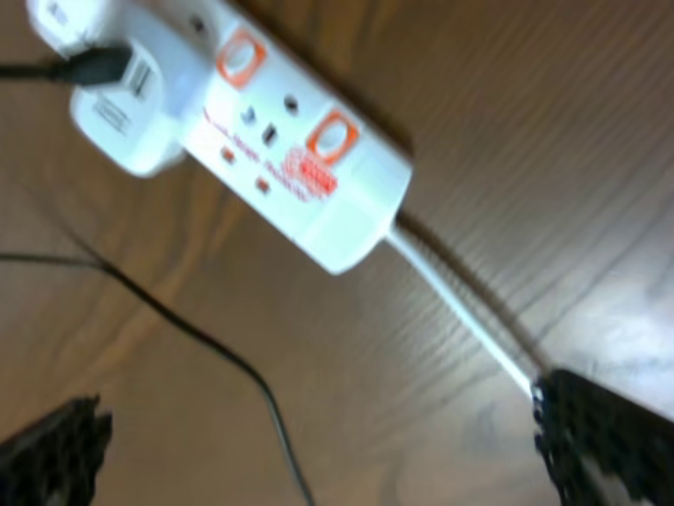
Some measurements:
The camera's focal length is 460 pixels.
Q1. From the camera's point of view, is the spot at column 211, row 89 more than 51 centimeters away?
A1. Nope

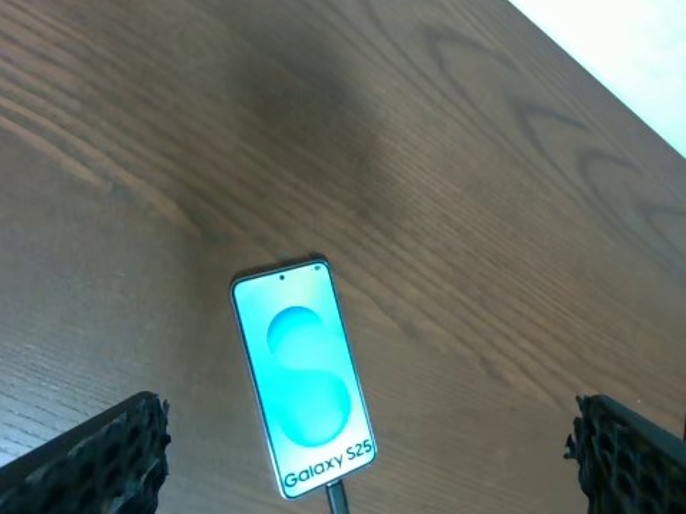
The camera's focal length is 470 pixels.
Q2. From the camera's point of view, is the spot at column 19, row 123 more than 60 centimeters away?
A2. Nope

